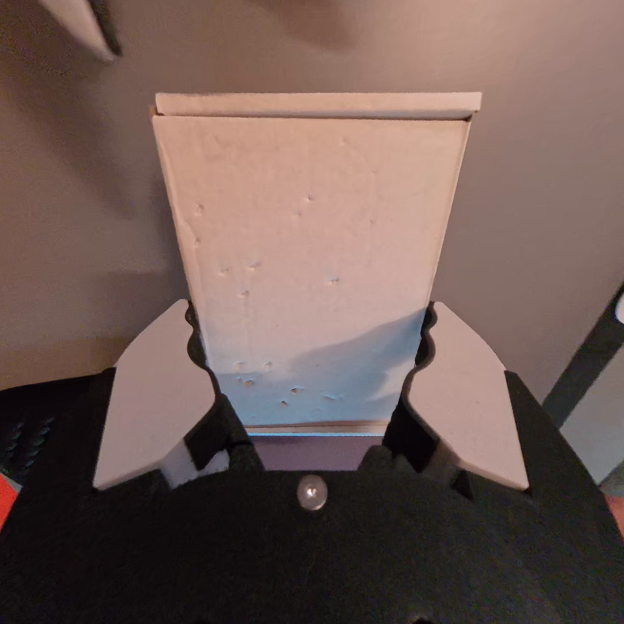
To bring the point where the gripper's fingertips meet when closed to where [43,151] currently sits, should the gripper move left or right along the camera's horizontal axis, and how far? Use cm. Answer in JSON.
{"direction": "left", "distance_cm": 14.5}

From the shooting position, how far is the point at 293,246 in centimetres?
10.3

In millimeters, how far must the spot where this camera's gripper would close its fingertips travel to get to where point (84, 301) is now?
164

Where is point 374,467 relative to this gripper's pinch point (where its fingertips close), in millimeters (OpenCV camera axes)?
(14, 42, -88)

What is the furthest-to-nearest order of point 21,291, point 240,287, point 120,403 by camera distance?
point 21,291 > point 240,287 > point 120,403

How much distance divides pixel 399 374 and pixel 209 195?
0.384 ft

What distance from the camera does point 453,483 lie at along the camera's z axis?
0.060m

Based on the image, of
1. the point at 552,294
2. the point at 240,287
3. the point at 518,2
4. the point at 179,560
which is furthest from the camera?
the point at 552,294

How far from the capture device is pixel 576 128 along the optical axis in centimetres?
16.2

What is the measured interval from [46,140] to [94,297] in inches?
3.67

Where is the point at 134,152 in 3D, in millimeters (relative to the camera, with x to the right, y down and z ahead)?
(-99, -89, 146)

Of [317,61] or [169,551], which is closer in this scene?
[169,551]

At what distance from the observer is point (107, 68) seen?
0.128m

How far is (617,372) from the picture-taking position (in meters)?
0.280

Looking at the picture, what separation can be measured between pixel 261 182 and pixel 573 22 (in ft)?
0.635

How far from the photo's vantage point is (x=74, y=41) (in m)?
0.123

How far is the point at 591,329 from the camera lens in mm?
246

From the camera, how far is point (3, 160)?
0.464ft

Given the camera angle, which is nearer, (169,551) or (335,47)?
(169,551)

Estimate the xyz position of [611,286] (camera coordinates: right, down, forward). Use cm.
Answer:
(25.6, -2.2, 22.4)

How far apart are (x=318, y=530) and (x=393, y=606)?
0.54 inches

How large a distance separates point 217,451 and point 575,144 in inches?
10.26

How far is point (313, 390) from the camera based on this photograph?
0.137 metres

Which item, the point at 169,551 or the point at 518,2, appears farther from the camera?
the point at 518,2

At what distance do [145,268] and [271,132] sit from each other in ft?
0.455

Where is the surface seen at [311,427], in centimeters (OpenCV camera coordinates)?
(0.0, 6.6, 15.0)

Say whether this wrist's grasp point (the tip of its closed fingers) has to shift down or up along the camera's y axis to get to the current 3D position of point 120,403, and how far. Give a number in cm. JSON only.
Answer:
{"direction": "down", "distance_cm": 3.3}
